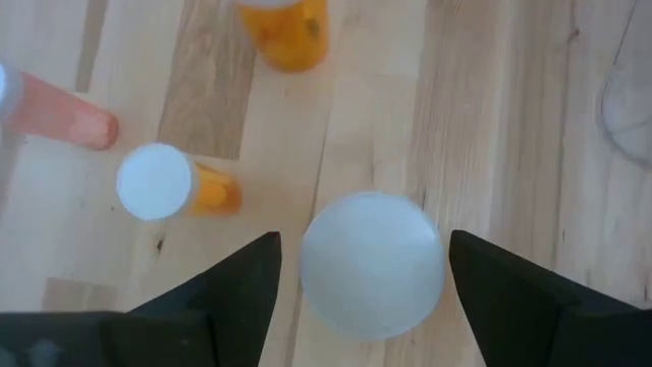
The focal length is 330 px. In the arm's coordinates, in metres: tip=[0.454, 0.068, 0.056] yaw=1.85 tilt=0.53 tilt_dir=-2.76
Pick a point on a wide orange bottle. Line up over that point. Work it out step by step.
Wide orange bottle: pixel (286, 23)
Spot straight below the gripper: (359, 240)
Gap right in the image ≈ -0.028 m
Gap up in the image ≈ 0.086 m
Image right, in the arm's axes = (cos(yaw), sin(yaw)) = (cos(1.85), sin(1.85)) = (-0.276, 0.961)
Image up, in the arm's axes = (-sin(yaw), cos(yaw)) = (-0.961, -0.276)
Move = gap right × image right + gap up × image up = -0.028 × (-0.276, 0.961) + 0.086 × (-0.961, -0.276) = (-0.075, -0.051) m
Goal = tip + move = (0.454, 0.068) + (-0.075, -0.051) = (0.379, 0.017) m
Length of the move = √((-0.075)² + (-0.051)²) = 0.091 m
Lined up before moving (within 0.02 m)? 0.091 ≥ 0.02, so no
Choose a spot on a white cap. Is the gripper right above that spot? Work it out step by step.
White cap: pixel (155, 182)
Spot straight below the gripper: (359, 240)
Gap right in the image ≈ -0.069 m
Gap up in the image ≈ 0.019 m
Image right, in the arm's axes = (cos(yaw), sin(yaw)) = (cos(1.85), sin(1.85)) = (-0.276, 0.961)
Image up, in the arm's axes = (-sin(yaw), cos(yaw)) = (-0.961, -0.276)
Move = gap right × image right + gap up × image up = -0.069 × (-0.276, 0.961) + 0.019 × (-0.961, -0.276) = (0.001, -0.072) m
Goal = tip + move = (0.454, 0.068) + (0.001, -0.072) = (0.455, -0.004) m
Length of the move = √(0.001² + (-0.072)²) = 0.072 m
Lined up (within 0.02 m)? 0.072 ≥ 0.02, so no
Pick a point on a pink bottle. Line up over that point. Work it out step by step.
Pink bottle: pixel (42, 111)
Spot straight below the gripper: (359, 240)
Gap right in the image ≈ -0.131 m
Gap up in the image ≈ 0.052 m
Image right, in the arm's axes = (cos(yaw), sin(yaw)) = (cos(1.85), sin(1.85)) = (-0.276, 0.961)
Image up, in the arm's axes = (-sin(yaw), cos(yaw)) = (-0.961, -0.276)
Move = gap right × image right + gap up × image up = -0.131 × (-0.276, 0.961) + 0.052 × (-0.961, -0.276) = (-0.014, -0.140) m
Goal = tip + move = (0.454, 0.068) + (-0.014, -0.140) = (0.440, -0.072) m
Length of the move = √((-0.014)² + (-0.140)²) = 0.141 m
Lined up before moving (within 0.02 m)? 0.141 ≥ 0.02, so no
